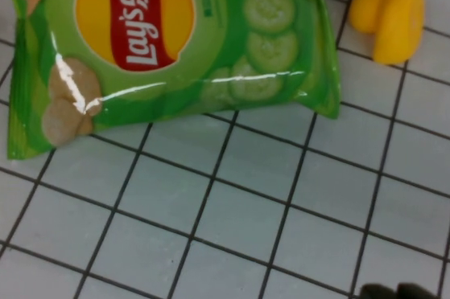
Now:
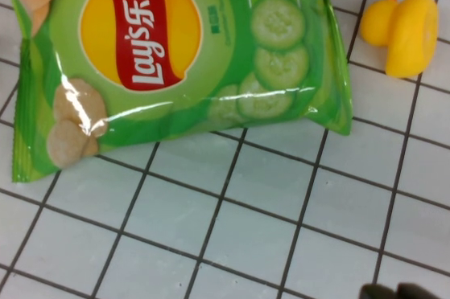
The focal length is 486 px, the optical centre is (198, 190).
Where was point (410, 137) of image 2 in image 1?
[395, 121]
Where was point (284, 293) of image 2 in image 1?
[273, 270]
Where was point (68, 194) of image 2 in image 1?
[63, 171]
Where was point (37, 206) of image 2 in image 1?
[32, 184]
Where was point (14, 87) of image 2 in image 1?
[9, 65]
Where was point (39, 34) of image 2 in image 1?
[34, 13]
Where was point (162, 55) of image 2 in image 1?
[155, 36]
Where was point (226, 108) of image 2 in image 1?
[218, 90]
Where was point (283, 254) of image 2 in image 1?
[272, 232]
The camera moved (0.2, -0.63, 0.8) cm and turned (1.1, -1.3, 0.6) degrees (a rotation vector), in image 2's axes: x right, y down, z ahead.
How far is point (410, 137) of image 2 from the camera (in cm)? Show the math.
Same point in image 1: (395, 121)
Lens distortion: small
With the camera's turn undone = (395, 121) rotated by (-1.1, 1.3, -0.6) degrees = (407, 128)
Parallax in y = 128 - 137 = -9 px, too small to triangulate
Depth by eye ≈ 30.9 cm
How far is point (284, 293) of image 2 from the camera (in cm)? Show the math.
Same point in image 1: (273, 270)
Lens distortion: small
With the camera's turn undone = (273, 270) rotated by (-1.1, 1.3, -0.6) degrees = (285, 279)
Parallax in y = 279 - 293 = -14 px
Pixels from centre = 279 - 190 = 89 px
Depth = (focal length × move down - pixels from centre × move ahead) / parallax = (486 × (-0.63) - 89 × 0.8) / (-14) = (-306.18 - 71.2) / (-14) = -377.38 / (-14) = 27.0 cm
